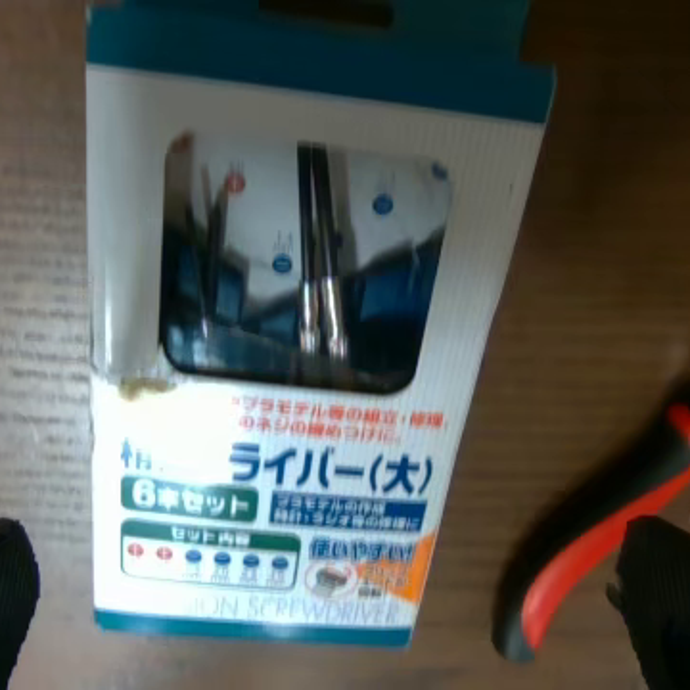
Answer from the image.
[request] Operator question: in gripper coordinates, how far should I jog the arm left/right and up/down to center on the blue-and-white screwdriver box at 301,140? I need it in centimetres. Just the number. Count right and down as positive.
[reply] -0.2, -5.9
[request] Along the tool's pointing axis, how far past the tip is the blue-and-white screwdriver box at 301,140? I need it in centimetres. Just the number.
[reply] 3.5
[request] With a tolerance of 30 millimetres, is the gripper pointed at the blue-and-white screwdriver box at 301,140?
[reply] No
